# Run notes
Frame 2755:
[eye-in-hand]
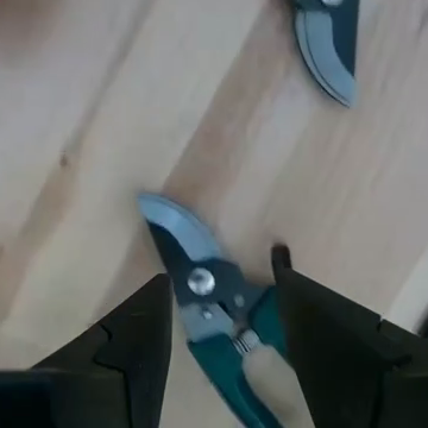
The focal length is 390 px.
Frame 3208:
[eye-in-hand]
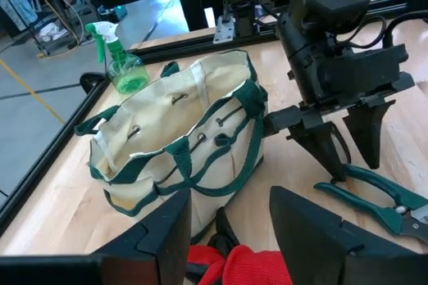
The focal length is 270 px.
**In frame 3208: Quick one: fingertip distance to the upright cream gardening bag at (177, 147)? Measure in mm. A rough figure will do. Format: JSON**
{"answer_mm": 122}

